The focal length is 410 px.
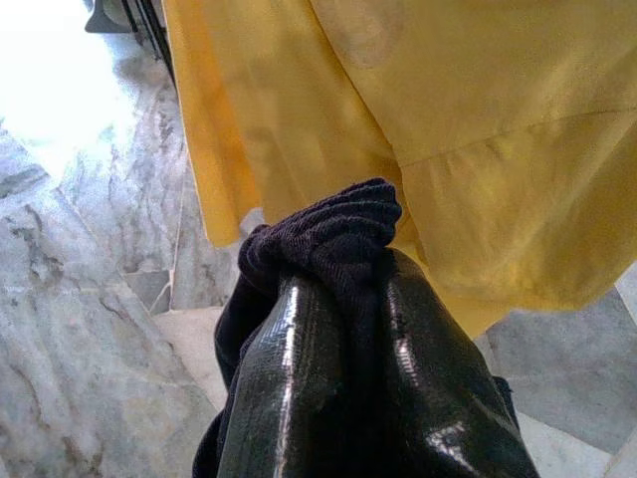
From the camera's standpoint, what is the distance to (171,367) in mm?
740

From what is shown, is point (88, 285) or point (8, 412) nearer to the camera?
point (8, 412)

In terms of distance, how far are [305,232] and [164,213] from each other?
91.0cm

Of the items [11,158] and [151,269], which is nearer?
[151,269]

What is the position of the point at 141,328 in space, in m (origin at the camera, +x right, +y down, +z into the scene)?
(-0.348, 0.176, 0.777)

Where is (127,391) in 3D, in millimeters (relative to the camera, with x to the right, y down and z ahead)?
(-347, 278, 718)

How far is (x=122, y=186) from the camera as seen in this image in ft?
3.134

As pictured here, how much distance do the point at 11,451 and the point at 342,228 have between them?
34.32 inches

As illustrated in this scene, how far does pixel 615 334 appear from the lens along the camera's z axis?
77.0 centimetres

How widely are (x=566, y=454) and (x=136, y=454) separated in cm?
72.3

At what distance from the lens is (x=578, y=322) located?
78.2cm

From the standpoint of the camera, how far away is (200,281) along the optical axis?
82.8 centimetres

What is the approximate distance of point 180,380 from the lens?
28.65 inches

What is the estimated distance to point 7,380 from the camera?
2.387ft

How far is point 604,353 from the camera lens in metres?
0.751

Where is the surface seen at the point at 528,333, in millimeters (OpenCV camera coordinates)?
(402, 184, 769)

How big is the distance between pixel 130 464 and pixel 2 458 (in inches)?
8.45

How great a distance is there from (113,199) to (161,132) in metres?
0.230

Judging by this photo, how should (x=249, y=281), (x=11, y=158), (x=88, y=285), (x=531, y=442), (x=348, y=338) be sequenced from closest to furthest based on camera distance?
(x=348, y=338), (x=249, y=281), (x=531, y=442), (x=88, y=285), (x=11, y=158)

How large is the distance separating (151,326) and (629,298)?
965 millimetres

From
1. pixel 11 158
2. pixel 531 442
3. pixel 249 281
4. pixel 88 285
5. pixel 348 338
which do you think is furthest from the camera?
pixel 11 158

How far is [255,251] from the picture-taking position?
8.9 centimetres

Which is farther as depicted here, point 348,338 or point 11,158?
point 11,158
